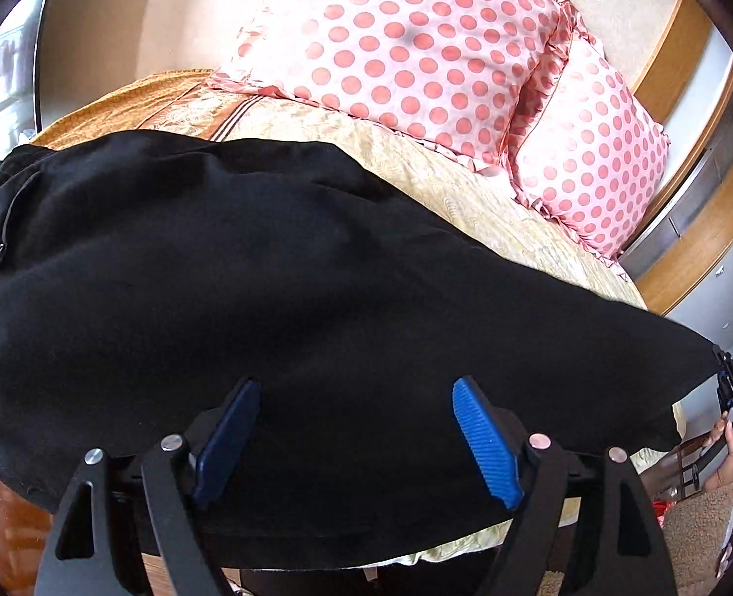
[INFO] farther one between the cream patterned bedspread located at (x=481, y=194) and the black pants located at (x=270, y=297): the cream patterned bedspread
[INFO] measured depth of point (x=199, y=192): 153 millimeters
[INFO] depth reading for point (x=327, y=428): 116 millimeters
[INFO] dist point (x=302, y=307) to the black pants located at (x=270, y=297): 16 millimeters
